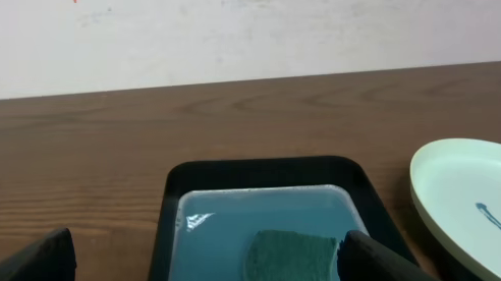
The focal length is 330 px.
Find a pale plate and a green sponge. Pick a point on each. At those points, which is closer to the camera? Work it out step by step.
Pale plate: at (470, 173), depth ≈ 31.4 cm
Green sponge: at (287, 266), depth ≈ 24.2 cm
Compare the depths: 24.2 < 31.4
Closer: green sponge
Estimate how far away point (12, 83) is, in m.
0.61
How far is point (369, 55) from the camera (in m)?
0.59
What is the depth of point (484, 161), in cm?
32.5
